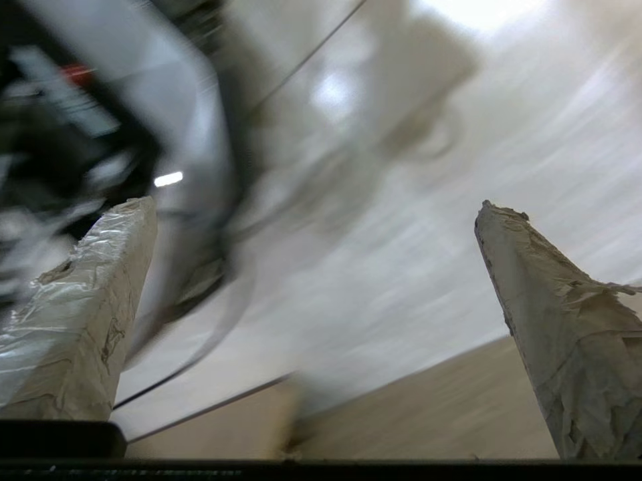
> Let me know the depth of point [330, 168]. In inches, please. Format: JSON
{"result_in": 26.4}
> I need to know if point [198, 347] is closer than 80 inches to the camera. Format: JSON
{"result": true}
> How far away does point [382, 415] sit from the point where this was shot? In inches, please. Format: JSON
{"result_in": 34.6}
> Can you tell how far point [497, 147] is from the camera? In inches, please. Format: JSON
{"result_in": 23.8}
